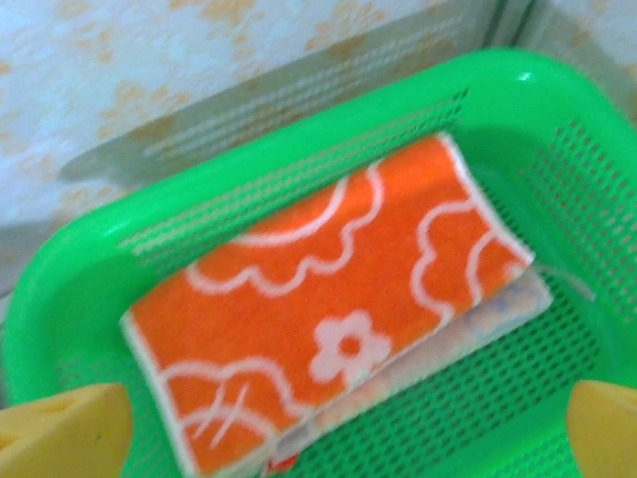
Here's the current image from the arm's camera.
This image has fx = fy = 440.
**Question:** Stitching this image onto the right end of a panorama, would the green basket located at (471, 438) sit nearer the stitch line than the far edge?
A. yes B. no
**Answer:** B

**Question:** Which half, bottom or top, does the green basket located at (471, 438) occupy after the frame is given a three-quarter turn anticlockwise?
A. bottom B. top
**Answer:** A

